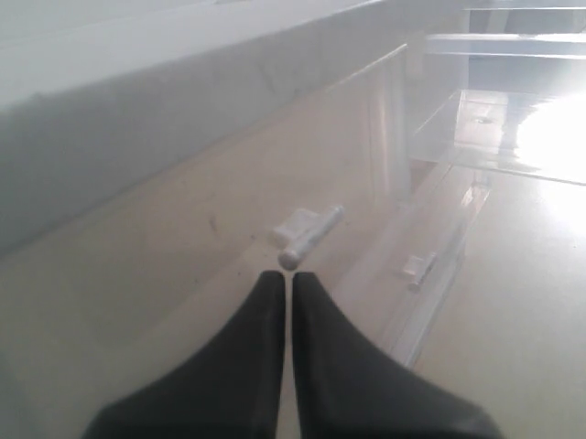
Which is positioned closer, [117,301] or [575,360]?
[117,301]

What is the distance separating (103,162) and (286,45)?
52mm

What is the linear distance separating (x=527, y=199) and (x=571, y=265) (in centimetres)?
12.2

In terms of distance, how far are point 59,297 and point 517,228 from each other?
466 mm

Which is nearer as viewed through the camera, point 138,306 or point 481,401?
point 138,306

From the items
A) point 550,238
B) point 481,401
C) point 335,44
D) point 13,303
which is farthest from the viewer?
point 550,238

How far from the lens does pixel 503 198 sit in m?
0.514

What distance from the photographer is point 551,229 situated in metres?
0.446

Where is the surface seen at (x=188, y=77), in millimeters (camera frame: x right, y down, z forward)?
(-18, -21, 79)

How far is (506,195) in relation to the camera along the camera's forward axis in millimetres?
517

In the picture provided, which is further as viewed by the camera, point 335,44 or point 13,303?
point 335,44

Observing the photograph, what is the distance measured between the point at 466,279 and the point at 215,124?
0.371 meters

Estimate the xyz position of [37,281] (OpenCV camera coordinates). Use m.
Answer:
(-0.040, 0.013, 0.071)

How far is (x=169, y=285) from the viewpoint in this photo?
0.320 feet

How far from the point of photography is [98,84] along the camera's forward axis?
0.065m

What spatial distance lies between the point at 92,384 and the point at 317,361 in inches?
1.71

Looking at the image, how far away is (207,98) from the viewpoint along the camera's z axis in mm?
83

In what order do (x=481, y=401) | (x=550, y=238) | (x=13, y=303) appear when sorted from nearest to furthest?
(x=13, y=303)
(x=481, y=401)
(x=550, y=238)

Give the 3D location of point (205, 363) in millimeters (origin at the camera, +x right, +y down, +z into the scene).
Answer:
(-13, 26, 71)

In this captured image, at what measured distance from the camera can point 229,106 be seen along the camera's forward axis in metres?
0.088

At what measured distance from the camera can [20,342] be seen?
71mm

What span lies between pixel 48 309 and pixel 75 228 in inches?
0.55

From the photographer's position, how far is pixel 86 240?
0.250 ft
